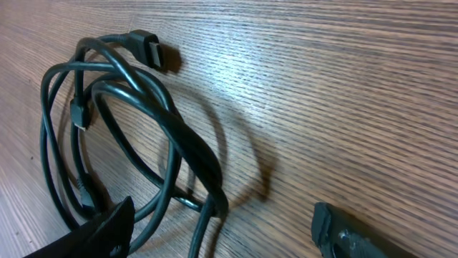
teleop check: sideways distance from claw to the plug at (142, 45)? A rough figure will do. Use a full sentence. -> Centering the tool tip on the plug at (142, 45) calls for a sideways translation of 53mm to the left.
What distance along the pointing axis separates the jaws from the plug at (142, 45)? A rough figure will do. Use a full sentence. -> The approach depth from the fingertips to the plug at (142, 45) is about 81mm.
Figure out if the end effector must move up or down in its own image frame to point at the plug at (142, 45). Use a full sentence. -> For the jaws to point directly at the plug at (142, 45), the camera frame direction is up.
